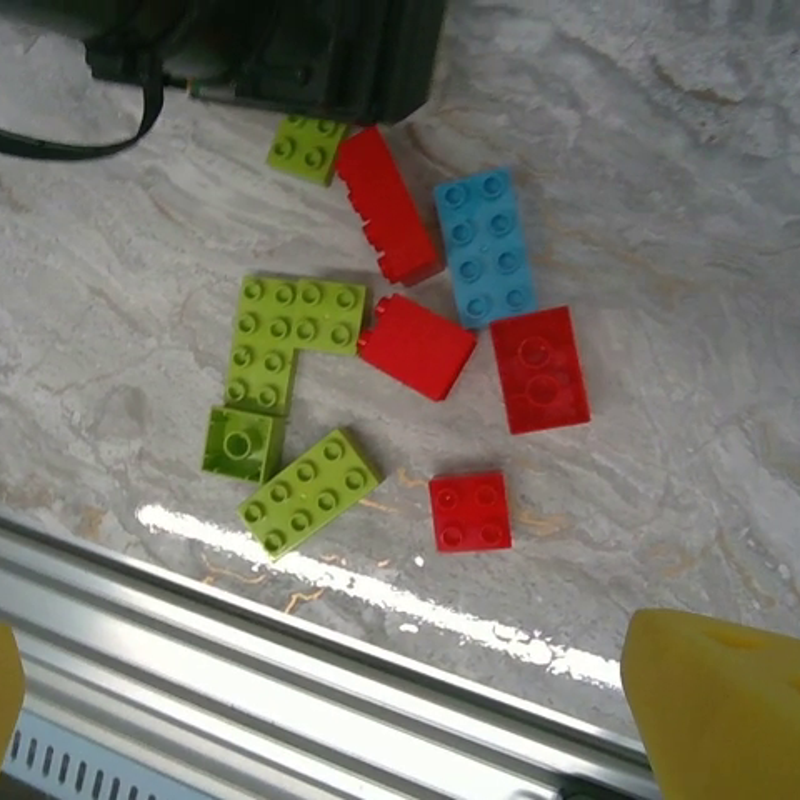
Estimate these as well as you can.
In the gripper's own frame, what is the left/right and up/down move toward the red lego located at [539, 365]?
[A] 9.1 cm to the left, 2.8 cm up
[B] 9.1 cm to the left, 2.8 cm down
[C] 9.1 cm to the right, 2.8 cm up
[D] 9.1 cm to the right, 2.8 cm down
D
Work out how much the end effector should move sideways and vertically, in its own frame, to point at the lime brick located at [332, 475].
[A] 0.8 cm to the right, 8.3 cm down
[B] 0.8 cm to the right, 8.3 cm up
A
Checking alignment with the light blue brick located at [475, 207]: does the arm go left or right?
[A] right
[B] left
A
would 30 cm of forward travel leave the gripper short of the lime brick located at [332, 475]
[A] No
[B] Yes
A
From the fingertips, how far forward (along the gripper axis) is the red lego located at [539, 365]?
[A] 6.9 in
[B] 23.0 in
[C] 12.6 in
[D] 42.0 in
A
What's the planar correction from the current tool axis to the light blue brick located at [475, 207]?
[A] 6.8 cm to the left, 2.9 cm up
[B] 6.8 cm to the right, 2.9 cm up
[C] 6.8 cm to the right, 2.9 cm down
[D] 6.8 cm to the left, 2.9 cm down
B
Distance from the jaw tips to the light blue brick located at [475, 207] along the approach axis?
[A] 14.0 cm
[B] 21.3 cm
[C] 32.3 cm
B
